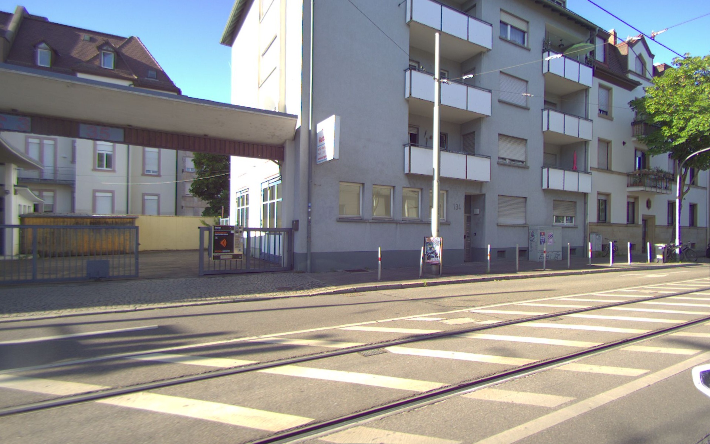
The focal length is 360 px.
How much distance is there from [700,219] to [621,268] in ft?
72.1

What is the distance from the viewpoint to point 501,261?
52.2 ft

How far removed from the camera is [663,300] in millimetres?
7875

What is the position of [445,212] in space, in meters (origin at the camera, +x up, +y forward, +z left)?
(0.51, 15.59, -3.74)

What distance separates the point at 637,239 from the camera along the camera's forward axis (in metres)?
24.2

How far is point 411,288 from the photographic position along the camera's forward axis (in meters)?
9.92

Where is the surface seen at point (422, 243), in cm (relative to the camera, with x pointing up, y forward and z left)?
(-63, 1258, -223)

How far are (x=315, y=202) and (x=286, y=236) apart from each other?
1480mm

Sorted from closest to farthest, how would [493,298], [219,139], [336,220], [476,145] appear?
[493,298]
[219,139]
[336,220]
[476,145]

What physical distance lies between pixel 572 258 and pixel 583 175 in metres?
5.12

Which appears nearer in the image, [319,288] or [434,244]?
[319,288]

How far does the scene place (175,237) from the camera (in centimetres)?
2364

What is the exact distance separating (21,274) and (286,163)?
8133 mm

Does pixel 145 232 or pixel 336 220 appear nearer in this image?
pixel 336 220

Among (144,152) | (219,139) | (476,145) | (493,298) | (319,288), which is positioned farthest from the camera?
(144,152)

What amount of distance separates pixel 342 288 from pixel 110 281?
598 centimetres

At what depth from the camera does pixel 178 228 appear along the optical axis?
77.9ft

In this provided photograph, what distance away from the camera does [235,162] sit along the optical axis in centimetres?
2044

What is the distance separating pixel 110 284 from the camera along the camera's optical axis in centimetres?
899

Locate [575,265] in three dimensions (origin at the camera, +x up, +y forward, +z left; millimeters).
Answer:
(-1625, 15044, -8979)

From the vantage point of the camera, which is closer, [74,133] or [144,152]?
[74,133]

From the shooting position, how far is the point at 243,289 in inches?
355

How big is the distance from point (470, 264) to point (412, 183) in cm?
394
